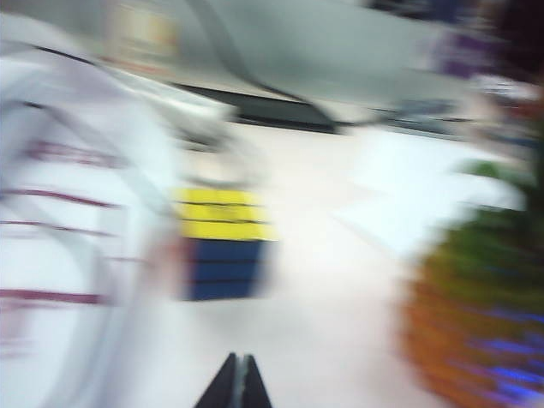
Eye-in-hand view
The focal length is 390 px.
[request] Compare the depth of the surface at (450, 142) and the dark puzzle cube at (224, 243). Which is farther? Reply in plain English.
[reply] The surface at (450, 142) is further away.
[request] The surface at (236, 88) closer than 44 cm to the lens?
[reply] No
[request] Which is closer to where the photo was taken from, the surface at (107, 385) or the surface at (337, 162)? Reply in plain English.
[reply] The closer one is the surface at (107, 385).
[request] From this vantage point, how far off is the surface at (517, 327) (cm)? Reply in plain English.
[reply] That's 20.1 cm.
[request] How far is the surface at (455, 318) from me, looking through this camera (cm)? Reply in plain English.
[reply] Its depth is about 22.1 cm.
[request] Depth estimate for the surface at (378, 230), please. I need it in cm. Reply in plain English.
[reply] It's roughly 40.7 cm from the lens.
